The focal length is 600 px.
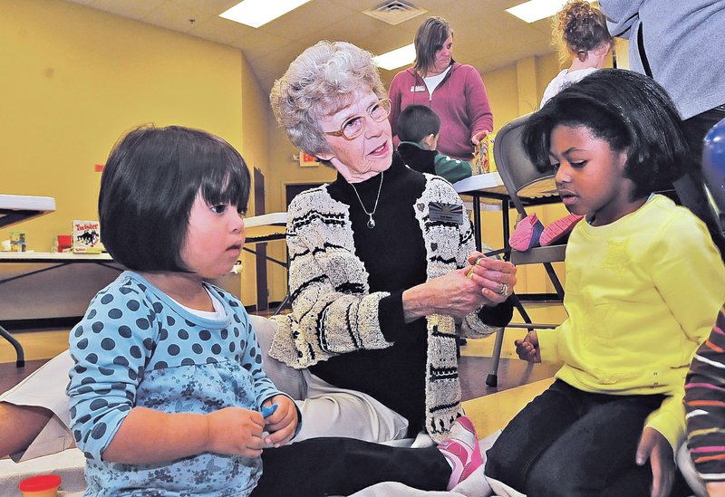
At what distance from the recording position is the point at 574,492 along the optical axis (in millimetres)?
904

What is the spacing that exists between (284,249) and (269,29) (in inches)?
130

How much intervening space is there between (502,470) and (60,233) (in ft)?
19.6

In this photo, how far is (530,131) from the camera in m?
1.11

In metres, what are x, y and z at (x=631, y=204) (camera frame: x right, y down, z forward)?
(0.44, -0.07, 0.97)

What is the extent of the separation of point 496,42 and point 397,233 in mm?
6684

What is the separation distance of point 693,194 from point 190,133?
840 mm

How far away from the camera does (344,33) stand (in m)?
6.86

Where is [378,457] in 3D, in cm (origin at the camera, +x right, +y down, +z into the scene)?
(3, 38, 109)

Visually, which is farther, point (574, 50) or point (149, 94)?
point (149, 94)

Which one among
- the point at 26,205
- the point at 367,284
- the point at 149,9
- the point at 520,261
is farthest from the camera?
the point at 149,9

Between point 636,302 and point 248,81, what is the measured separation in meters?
7.34

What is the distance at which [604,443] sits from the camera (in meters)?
0.94

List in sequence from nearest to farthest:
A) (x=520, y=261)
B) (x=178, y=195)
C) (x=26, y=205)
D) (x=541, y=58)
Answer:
(x=178, y=195), (x=520, y=261), (x=26, y=205), (x=541, y=58)

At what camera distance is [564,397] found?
1105 millimetres

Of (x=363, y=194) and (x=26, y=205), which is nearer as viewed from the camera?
(x=363, y=194)

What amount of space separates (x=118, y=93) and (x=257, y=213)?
8.32ft

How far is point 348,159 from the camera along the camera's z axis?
4.48 feet

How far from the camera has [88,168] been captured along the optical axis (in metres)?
6.28

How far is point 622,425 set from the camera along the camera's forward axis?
0.95m

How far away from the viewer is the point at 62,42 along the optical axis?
604 centimetres

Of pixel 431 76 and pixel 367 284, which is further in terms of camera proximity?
pixel 431 76

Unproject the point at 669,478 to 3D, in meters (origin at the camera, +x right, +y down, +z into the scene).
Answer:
(0.43, 0.32, 0.84)
